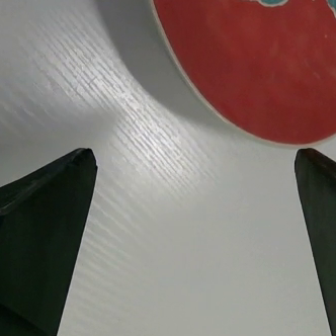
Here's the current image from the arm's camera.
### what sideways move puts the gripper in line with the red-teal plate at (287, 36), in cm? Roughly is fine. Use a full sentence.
To be in line with the red-teal plate at (287, 36), the fingertips should slide 5 centimetres to the right.

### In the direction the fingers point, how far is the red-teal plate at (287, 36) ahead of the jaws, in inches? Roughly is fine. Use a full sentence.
Depth-wise, along the approach, the red-teal plate at (287, 36) lies in front of the fingers by 4 inches.

